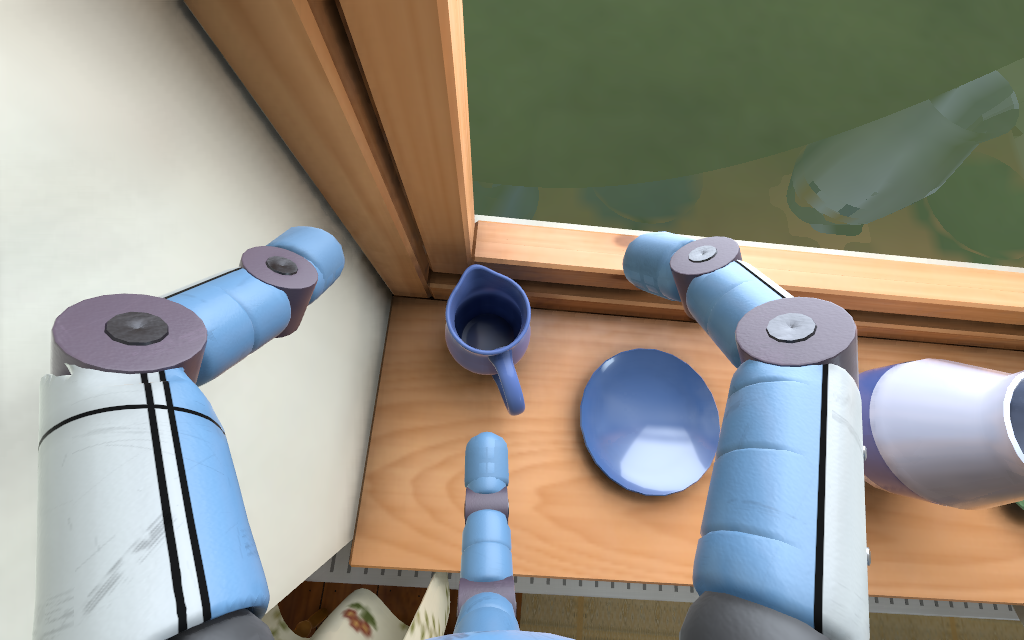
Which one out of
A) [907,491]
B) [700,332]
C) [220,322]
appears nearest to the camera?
[220,322]

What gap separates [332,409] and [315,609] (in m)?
1.011

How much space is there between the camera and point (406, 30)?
0.441ft

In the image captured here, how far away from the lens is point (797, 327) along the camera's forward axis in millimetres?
68

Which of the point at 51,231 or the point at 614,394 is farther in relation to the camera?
the point at 614,394

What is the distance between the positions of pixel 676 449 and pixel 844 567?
0.348m

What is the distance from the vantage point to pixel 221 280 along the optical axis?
3.09 inches

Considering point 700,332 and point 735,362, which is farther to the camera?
point 700,332

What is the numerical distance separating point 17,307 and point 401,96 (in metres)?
0.134

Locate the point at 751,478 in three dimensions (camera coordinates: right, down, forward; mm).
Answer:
(33, 22, 53)

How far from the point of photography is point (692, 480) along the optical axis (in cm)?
34.0

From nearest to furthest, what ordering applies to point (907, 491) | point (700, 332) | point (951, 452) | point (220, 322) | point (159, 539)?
point (159, 539), point (220, 322), point (951, 452), point (907, 491), point (700, 332)

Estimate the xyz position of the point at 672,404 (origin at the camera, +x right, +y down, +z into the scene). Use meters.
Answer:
(0.153, 0.081, 0.371)

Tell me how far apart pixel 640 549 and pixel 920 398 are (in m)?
0.239

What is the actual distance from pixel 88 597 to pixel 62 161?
0.347 ft

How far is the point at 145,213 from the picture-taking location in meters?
0.114

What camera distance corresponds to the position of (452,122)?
0.574 ft

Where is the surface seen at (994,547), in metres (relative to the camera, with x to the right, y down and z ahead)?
(0.446, 0.210, 0.359)

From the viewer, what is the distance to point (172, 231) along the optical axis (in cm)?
12.4

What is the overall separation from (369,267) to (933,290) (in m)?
0.485

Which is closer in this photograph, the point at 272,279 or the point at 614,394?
the point at 272,279

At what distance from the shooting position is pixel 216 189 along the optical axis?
0.465ft

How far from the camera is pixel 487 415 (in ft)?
1.182
